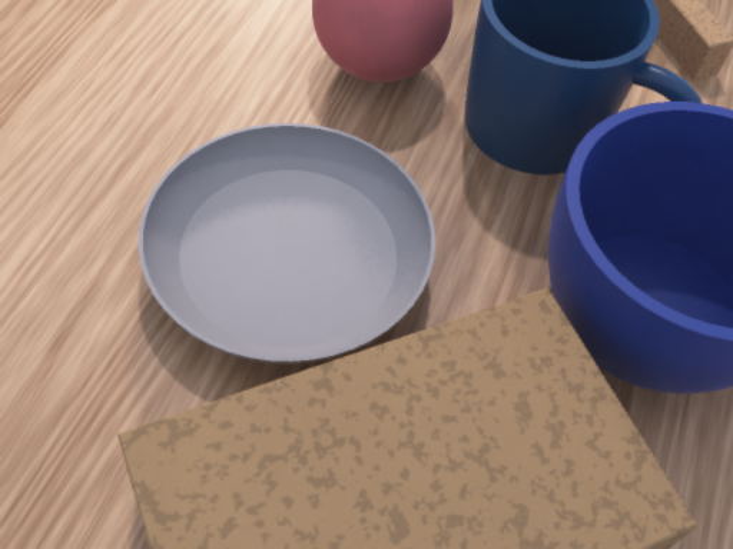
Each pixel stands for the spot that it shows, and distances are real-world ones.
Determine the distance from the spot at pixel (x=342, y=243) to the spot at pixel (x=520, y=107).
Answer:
3.8 in
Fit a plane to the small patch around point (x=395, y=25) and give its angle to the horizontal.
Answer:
63 degrees
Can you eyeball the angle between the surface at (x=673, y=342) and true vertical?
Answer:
2 degrees
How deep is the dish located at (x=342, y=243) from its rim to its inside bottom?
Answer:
0.6 in
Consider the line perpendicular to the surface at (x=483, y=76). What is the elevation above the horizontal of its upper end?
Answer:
3 degrees
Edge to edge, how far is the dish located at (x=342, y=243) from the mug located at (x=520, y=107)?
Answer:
1.9 in
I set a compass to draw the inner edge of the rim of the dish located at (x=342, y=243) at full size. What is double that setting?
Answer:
4.5 in
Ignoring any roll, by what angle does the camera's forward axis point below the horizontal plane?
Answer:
56 degrees
